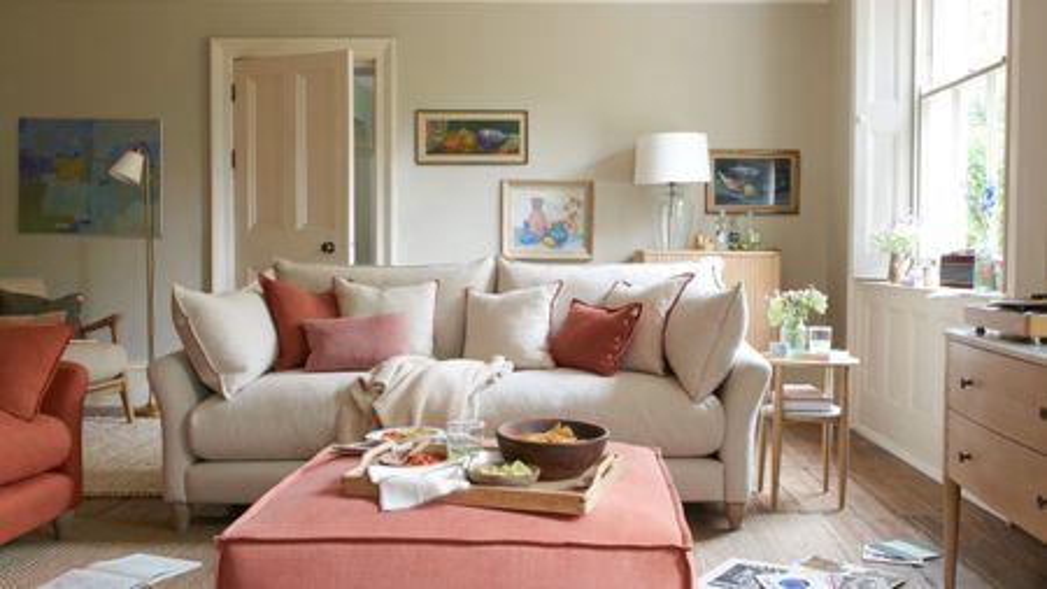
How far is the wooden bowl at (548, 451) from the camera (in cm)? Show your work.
Endpoints: (496, 440), (607, 443)
Real size: about 25.3 cm
Size in pixels = sqrt((607 - 496)^2 + (443 - 440)^2) = 111 px
Focal length: about 930 px
Depth = focal length * real size / size in pixels = 930 * 25.3 / 111 = 212.0 cm
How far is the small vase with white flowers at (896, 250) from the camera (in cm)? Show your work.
Endpoints: (898, 220), (898, 283)
Real size: about 30.9 cm
Size in pixels = 283 - 220 = 63 px
Depth = focal length * real size / size in pixels = 930 * 30.9 / 63 = 456.1 cm
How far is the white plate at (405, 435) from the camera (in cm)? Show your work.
Endpoints: (365, 434), (445, 433)
Real size: about 21.9 cm
Size in pixels = sqrt((445 - 365)^2 + (434 - 433)^2) = 80 px
Depth = focal length * real size / size in pixels = 930 * 21.9 / 80 = 254.6 cm
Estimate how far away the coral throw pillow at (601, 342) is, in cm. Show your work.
Endpoints: (551, 337), (632, 337)
Real size: about 30.4 cm
Size in pixels = 632 - 551 = 81 px
Depth = focal length * real size / size in pixels = 930 * 30.4 / 81 = 349.0 cm
